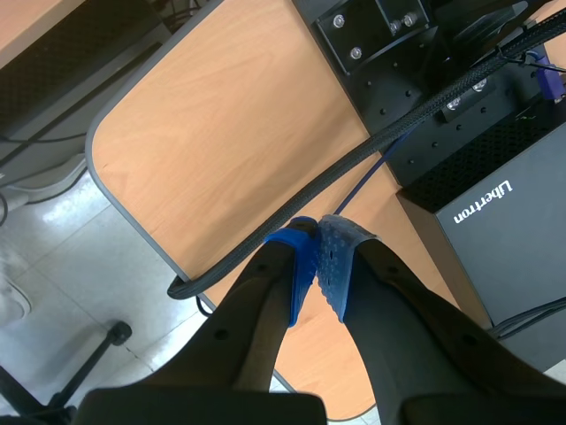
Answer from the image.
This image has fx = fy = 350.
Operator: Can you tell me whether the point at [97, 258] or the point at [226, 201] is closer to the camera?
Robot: the point at [226, 201]
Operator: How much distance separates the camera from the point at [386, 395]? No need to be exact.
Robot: 9 centimetres
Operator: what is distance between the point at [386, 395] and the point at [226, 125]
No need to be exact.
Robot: 29 centimetres
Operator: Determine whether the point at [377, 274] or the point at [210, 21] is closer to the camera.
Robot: the point at [377, 274]
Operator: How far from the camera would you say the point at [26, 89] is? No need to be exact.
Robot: 43 centimetres
